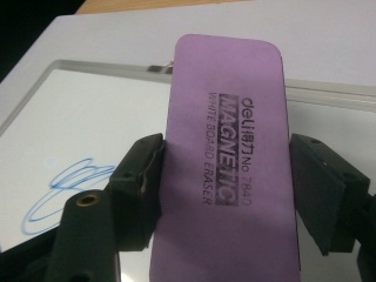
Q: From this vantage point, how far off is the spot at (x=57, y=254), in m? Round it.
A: Approx. 0.05 metres
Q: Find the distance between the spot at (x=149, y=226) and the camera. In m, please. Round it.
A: Approx. 0.08 metres
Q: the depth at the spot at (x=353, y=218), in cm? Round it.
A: Approx. 7 centimetres
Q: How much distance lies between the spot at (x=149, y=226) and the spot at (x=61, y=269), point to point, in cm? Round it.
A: Approx. 3 centimetres
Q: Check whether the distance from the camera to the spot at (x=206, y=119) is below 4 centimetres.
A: No
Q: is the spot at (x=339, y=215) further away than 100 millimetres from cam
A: No
